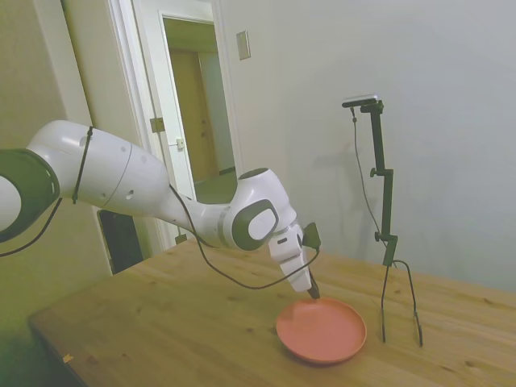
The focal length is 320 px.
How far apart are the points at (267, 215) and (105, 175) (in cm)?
29.6
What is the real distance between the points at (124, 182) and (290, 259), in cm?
35.4
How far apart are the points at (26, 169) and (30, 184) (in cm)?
1.7
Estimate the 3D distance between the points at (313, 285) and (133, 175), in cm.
49.1
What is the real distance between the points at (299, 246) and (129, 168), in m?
0.353
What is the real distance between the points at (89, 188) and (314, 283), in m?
0.524
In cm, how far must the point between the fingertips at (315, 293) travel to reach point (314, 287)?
3.5
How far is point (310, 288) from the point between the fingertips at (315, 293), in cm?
3.5
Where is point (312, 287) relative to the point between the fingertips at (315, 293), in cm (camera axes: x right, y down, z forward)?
-1.2, -2.3, -2.5
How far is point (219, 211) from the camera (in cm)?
63.7
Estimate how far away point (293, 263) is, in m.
0.637
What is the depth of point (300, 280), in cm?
64.1
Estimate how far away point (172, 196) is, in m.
0.611
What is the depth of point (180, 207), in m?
0.626
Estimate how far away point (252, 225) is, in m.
0.590
